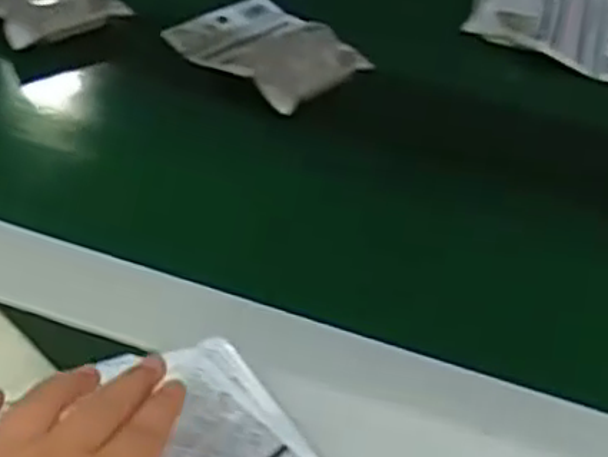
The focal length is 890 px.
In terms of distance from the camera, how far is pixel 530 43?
2.240 feet

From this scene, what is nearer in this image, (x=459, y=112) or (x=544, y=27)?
(x=544, y=27)

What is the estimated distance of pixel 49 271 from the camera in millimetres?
650

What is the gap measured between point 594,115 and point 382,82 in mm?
172

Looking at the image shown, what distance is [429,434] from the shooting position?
17.21 inches

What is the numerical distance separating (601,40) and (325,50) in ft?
0.755

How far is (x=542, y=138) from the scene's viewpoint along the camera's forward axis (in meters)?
0.746

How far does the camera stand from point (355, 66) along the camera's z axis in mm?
625

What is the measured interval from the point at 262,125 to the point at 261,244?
4.12 inches

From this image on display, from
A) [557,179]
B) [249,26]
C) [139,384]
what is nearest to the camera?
[139,384]

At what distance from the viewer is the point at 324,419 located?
435 mm

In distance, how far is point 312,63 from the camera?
61.5 centimetres

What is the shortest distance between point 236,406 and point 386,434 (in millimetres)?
77

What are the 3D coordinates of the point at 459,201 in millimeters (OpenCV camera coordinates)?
(132, -23, 768)

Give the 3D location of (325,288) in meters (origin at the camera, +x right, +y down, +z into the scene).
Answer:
(0.019, 0.053, 0.788)

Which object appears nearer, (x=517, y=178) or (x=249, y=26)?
(x=249, y=26)

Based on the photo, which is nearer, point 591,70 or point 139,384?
point 139,384

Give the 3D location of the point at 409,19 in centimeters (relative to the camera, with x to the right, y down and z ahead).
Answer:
(8.7, -17.3, 75.1)

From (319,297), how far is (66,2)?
328 millimetres

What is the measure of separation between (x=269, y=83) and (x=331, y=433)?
26.5cm

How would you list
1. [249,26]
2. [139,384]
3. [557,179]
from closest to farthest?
[139,384] < [249,26] < [557,179]

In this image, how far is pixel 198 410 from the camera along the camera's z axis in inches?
15.95

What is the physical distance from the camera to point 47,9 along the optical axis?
0.620 meters
